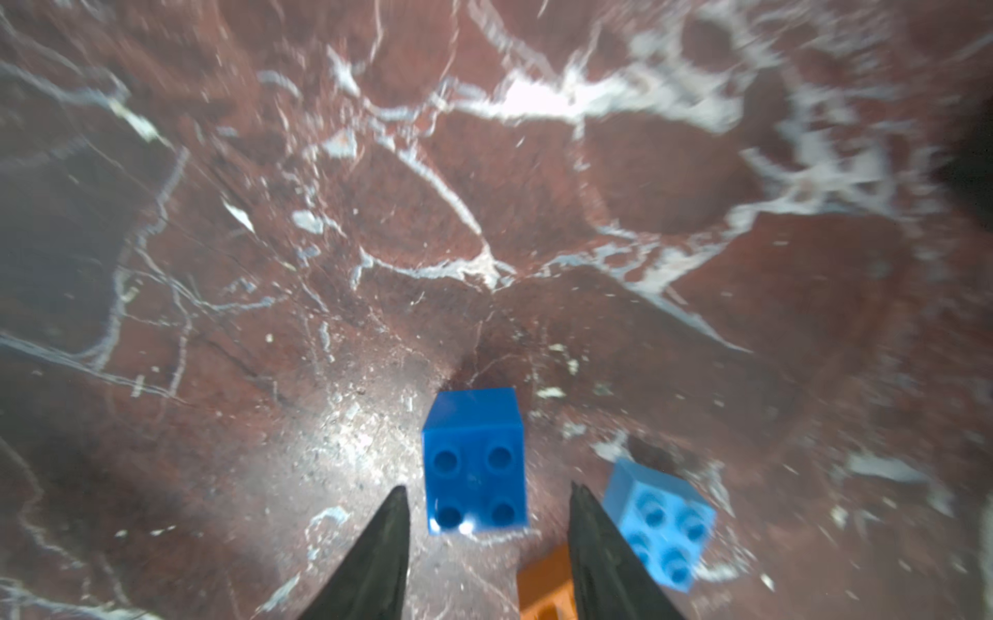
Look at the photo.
### How far must I push the gripper forward so the fingertips line up with the dark blue square brick @ x=472, y=461?
13 millimetres

### Current distance from fingertips to the lighter blue square brick @ x=658, y=520?
77 millimetres

### The dark blue square brick @ x=472, y=461 sideways from the fingers: how far?
Left by 5 millimetres

